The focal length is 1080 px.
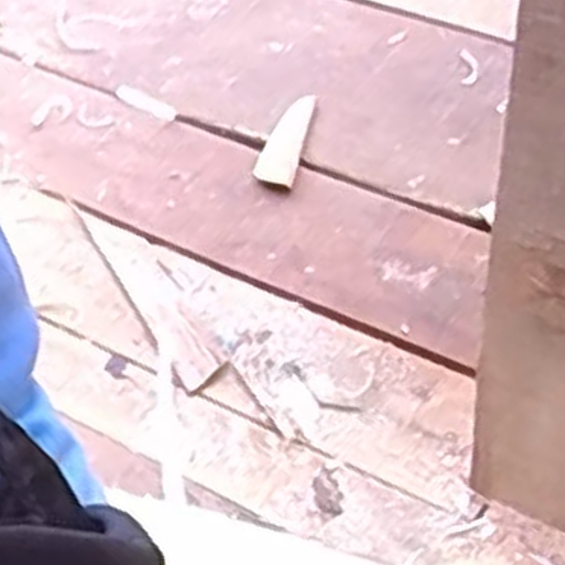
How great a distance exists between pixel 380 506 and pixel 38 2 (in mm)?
590

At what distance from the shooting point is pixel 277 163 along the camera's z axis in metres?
0.78

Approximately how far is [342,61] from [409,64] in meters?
0.05

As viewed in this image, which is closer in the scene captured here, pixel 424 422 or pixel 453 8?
pixel 424 422

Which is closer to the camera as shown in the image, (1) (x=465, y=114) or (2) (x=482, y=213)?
(2) (x=482, y=213)

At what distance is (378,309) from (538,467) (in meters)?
0.18

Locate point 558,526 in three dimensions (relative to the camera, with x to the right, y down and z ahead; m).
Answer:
(0.148, 0.131, 0.576)

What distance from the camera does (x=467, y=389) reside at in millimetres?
648

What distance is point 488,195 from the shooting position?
0.74 meters

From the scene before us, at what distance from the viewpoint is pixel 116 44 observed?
36.12 inches

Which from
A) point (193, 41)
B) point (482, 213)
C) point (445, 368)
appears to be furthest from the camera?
point (193, 41)

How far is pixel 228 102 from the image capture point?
84.6cm

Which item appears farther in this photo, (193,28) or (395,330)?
(193,28)

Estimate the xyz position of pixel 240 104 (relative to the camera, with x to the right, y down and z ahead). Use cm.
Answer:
(-3.2, -13.7, 84.1)

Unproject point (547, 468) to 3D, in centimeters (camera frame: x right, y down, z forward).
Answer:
(13.4, 9.4, 54.2)

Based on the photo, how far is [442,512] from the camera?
0.60m

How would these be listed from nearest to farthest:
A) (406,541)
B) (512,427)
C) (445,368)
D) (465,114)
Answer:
(512,427)
(406,541)
(445,368)
(465,114)

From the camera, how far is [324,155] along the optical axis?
2.685ft

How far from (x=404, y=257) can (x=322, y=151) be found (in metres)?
0.14

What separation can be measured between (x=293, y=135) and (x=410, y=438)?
27.5cm

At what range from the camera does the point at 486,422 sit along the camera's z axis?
1.792 ft

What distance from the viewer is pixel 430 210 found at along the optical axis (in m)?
0.75
